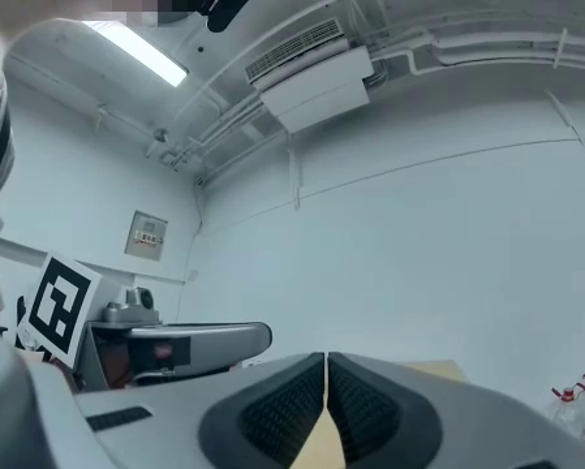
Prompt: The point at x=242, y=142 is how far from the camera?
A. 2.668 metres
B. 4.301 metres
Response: A. 2.668 metres

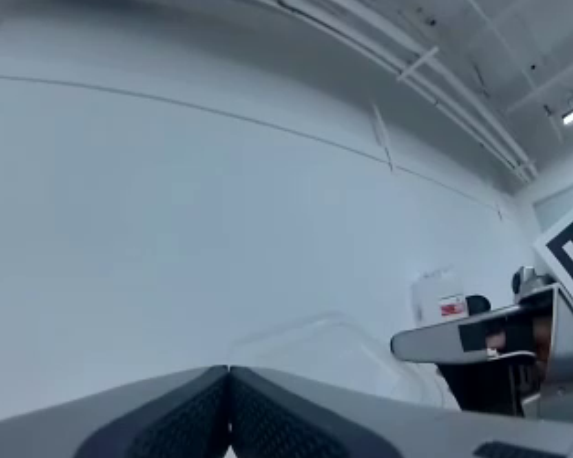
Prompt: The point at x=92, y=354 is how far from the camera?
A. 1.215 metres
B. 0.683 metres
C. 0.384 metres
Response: B. 0.683 metres

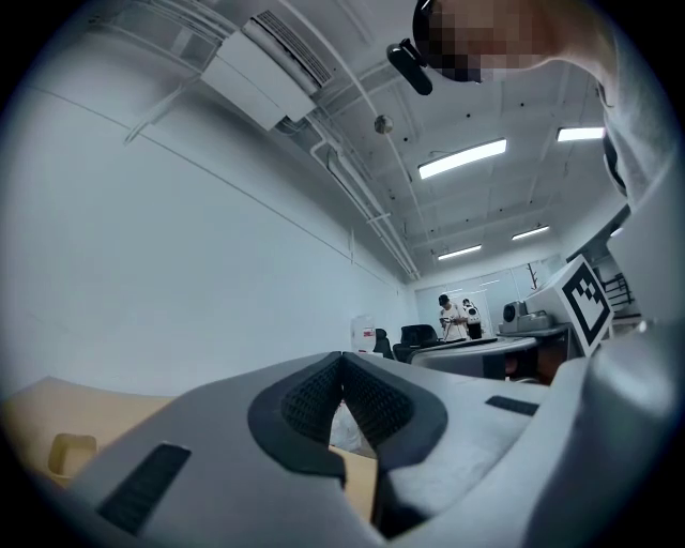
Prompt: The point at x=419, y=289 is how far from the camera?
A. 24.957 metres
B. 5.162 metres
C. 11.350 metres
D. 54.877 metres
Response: B. 5.162 metres

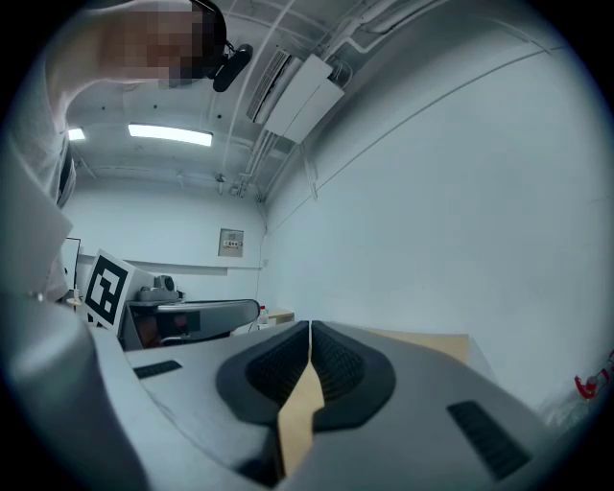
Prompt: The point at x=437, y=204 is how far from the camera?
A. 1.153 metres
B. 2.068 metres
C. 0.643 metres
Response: C. 0.643 metres

